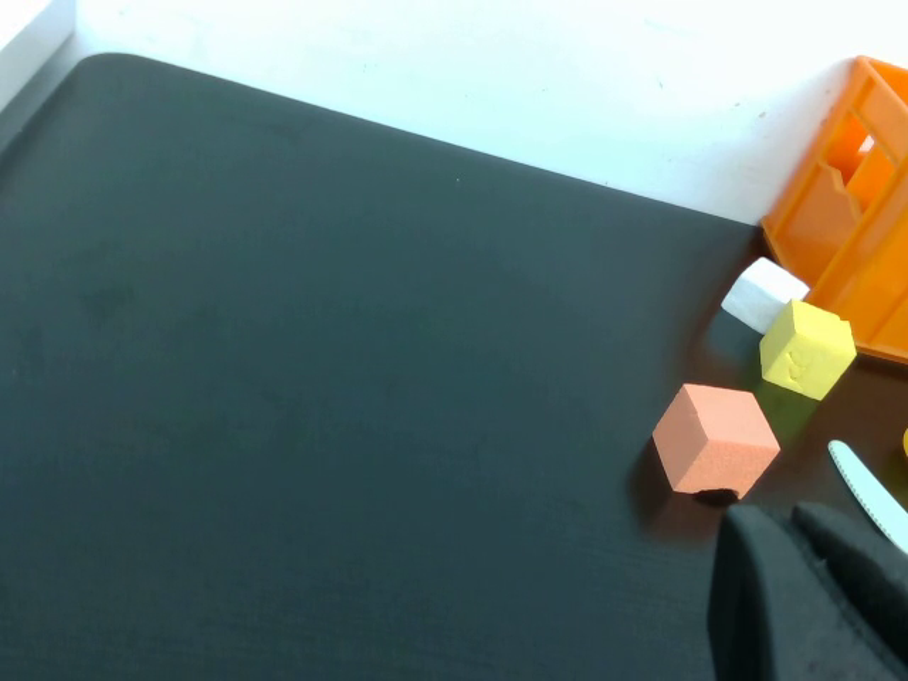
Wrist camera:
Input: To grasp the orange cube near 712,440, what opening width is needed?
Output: roughly 60 mm
